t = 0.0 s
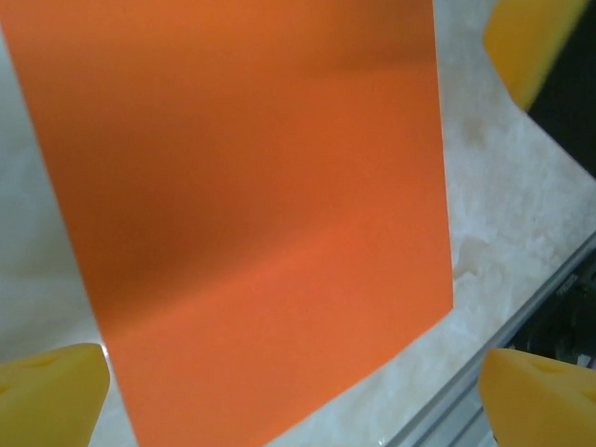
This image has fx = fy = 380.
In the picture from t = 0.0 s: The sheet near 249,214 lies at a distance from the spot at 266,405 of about 0.08m.
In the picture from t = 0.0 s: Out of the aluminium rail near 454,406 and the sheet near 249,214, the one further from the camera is the aluminium rail.
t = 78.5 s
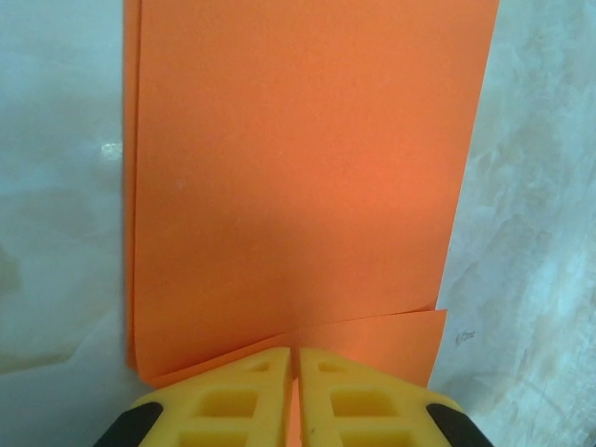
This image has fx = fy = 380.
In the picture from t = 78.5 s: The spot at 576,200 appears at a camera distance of 0.19m.
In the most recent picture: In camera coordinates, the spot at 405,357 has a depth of 0.13m.
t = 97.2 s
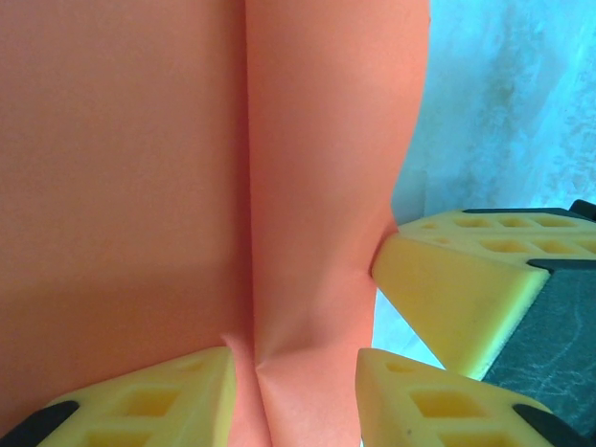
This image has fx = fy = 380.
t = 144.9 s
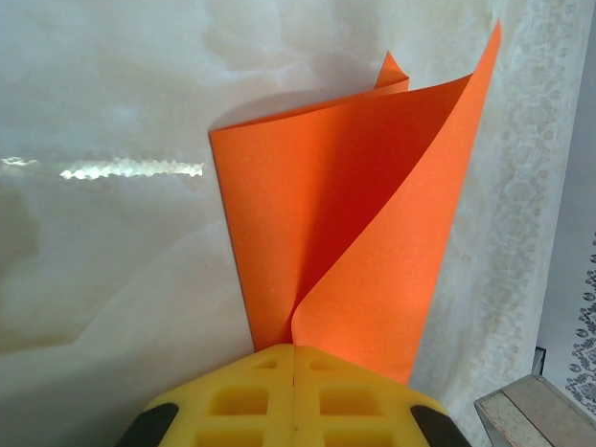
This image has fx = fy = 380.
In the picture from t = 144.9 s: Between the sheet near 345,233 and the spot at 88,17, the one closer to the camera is the spot at 88,17.
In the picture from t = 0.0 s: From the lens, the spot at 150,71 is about 0.12m away.
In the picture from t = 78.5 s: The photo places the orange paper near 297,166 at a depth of 0.08m.
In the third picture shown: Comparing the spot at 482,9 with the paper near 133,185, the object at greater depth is the spot at 482,9.
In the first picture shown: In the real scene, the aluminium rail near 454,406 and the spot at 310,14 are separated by 0.25m, point to point.
